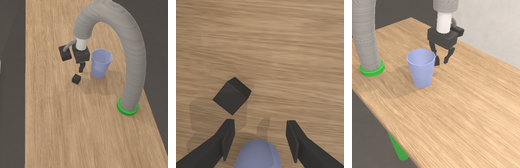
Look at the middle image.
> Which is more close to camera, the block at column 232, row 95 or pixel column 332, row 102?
Looks like the block at column 232, row 95.
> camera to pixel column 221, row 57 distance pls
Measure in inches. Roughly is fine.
Close to 5 inches.
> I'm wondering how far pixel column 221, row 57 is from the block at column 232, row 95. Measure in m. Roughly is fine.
Straight line: 0.05 metres.
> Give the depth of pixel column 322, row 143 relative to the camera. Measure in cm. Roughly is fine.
Depth: 15 centimetres.
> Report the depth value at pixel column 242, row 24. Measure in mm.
Maybe 115 millimetres.
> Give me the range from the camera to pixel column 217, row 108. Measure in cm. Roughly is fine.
Pixel column 217, row 108 sits about 15 centimetres away.
